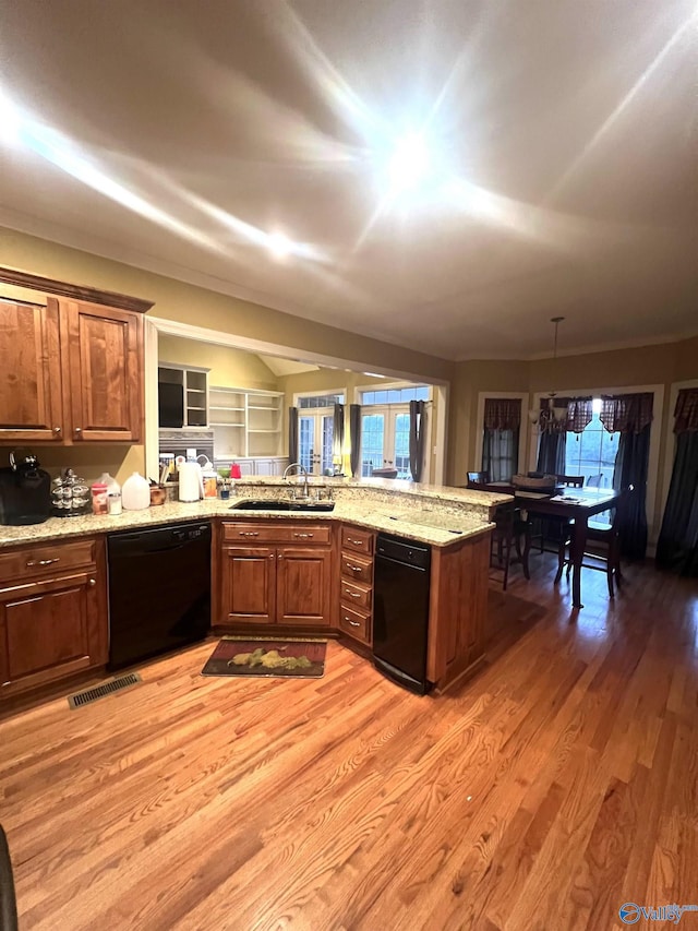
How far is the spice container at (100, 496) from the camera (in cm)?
250.4
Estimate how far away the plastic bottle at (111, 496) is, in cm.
253.1
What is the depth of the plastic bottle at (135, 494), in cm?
272.1
